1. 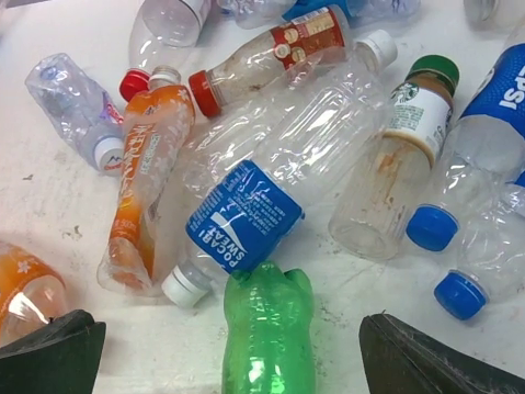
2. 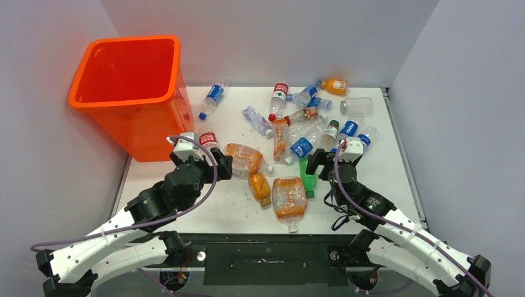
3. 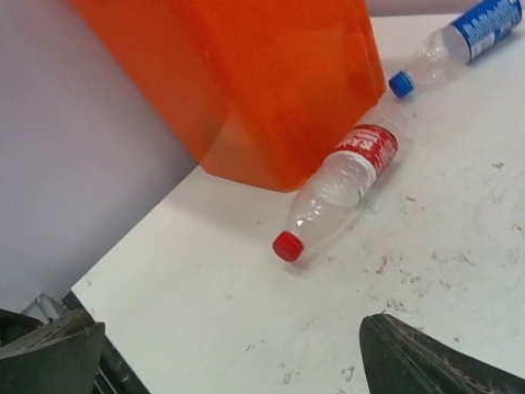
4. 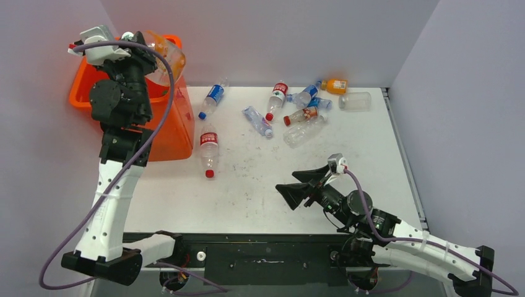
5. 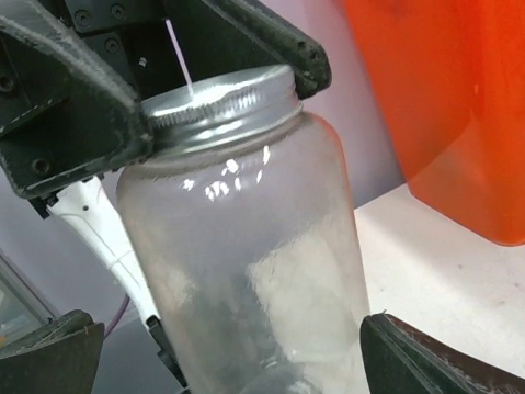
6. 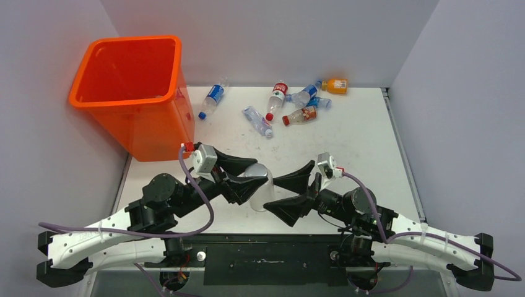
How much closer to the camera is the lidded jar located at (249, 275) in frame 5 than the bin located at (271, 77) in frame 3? 0.40 metres
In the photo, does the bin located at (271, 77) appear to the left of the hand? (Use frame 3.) no
